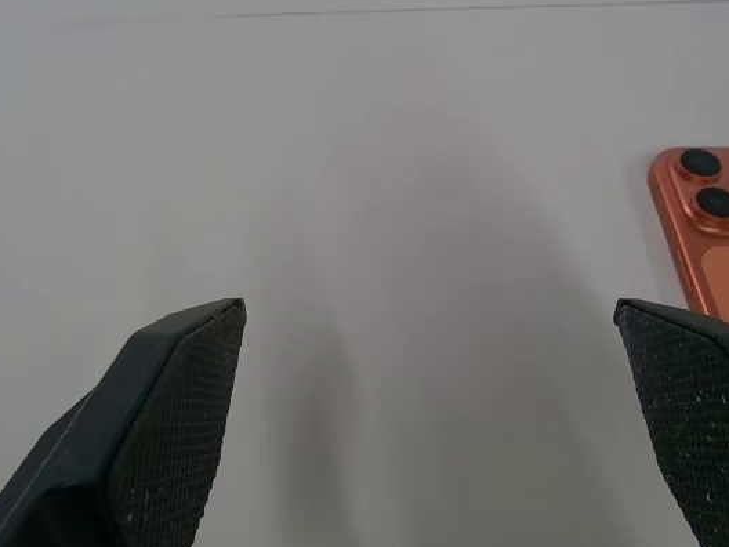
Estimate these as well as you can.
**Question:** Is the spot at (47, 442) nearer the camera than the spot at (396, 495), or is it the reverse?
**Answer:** the spot at (47, 442)

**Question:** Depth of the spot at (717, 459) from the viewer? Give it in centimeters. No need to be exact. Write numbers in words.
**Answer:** seven centimetres

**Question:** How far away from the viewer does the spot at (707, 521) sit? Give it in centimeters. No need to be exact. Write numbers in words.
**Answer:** seven centimetres

